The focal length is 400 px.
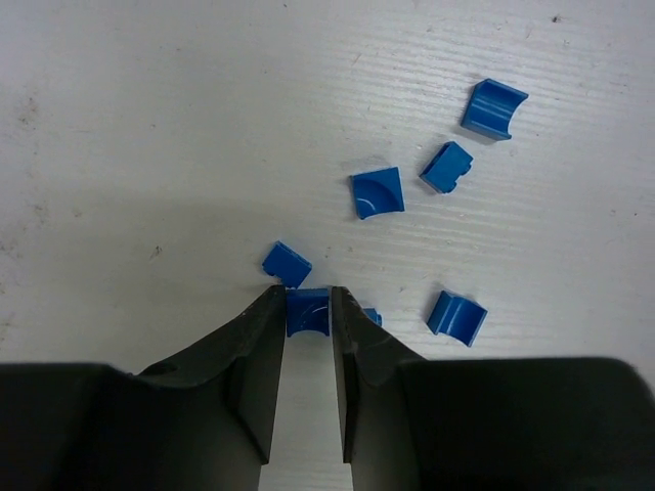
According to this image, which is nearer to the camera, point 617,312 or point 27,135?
point 27,135

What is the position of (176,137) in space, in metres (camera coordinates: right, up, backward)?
(-0.053, 0.040, -0.139)

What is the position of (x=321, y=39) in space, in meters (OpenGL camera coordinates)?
(-0.003, 0.072, -0.135)

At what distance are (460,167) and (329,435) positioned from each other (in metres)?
0.118

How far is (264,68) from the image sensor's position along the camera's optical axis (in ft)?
0.444

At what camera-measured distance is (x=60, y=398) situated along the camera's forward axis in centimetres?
3.3

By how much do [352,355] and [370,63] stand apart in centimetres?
10.2

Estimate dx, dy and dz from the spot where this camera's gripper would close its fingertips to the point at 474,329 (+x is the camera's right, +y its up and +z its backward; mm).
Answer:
(61, -14, -2)

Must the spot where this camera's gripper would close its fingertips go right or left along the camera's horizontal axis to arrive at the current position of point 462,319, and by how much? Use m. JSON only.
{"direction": "right", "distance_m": 0.057}

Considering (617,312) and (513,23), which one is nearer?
(513,23)

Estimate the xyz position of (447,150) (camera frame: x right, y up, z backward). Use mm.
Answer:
(41, 35, -138)

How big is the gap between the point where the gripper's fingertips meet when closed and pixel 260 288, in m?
0.020

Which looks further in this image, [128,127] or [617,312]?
[617,312]

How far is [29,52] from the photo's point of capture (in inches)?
5.15

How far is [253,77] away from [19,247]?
0.104 metres

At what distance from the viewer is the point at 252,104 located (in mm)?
138

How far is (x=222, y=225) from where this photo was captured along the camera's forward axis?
0.145 metres

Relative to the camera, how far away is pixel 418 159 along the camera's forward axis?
0.473 ft

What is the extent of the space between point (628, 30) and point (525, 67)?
1.49 inches

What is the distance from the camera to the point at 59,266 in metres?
0.145

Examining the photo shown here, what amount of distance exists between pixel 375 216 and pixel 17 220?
0.128 m

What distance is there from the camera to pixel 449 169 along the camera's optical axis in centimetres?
13.9

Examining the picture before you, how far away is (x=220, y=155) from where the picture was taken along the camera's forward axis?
0.461 ft

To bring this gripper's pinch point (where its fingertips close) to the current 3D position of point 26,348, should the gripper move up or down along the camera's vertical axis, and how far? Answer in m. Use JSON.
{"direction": "down", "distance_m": 0.021}

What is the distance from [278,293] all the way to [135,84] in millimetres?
86
